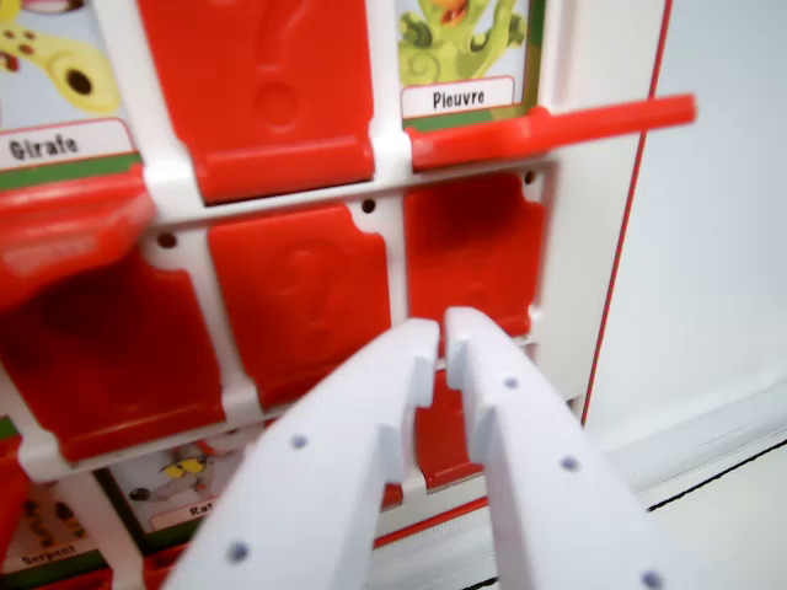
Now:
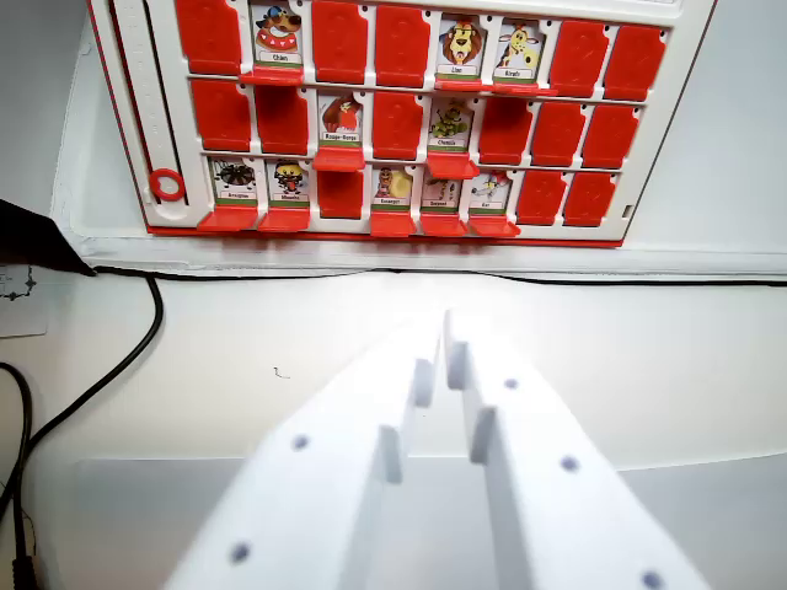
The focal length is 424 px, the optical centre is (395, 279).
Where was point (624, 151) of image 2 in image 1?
[527, 298]
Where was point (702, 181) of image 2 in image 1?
[695, 274]
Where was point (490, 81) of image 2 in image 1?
out of view
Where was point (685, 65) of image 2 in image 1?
[646, 19]
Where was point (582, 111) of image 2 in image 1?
[365, 225]
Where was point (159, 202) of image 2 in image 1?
out of view
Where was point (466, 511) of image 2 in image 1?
out of view
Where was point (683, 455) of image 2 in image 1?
out of view
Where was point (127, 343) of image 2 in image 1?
out of view
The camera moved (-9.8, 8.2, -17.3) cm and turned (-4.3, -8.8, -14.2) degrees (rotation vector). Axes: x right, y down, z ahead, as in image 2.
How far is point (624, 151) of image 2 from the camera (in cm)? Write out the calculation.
Match in image 1: (527, 298)
Lens distortion: small
Corrected for the turn = (527, 298) rotated by (4.3, 8.8, 14.2) degrees = (596, 309)
Parallax in y = 309 − 151 = 158 px
Pixels from centre = 309 − 279 = 30 px
Depth = (focal length × move down − pixels from centre × move ahead) / parallax = (424 × 8.2 − 30 × (-17.3)) / 158 = (3476.8 − (-519)) / 158 = 3995.8 / 158 = 25.3 cm
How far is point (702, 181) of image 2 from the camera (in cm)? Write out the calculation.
Match in image 1: (695, 274)
Lens distortion: small
Corrected for the turn = (695, 274) rotated by (4.3, 8.8, 14.2) degrees = (798, 332)
Parallax in y = 332 − 181 = 151 px
Pixels from centre = 332 − 279 = 53 px
Depth = (focal length × move down − pixels from centre × move ahead) / parallax = (424 × 8.2 − 53 × (-17.3)) / 151 = (3476.8 − (-916.9)) / 151 = 4393.7 / 151 = 29.1 cm
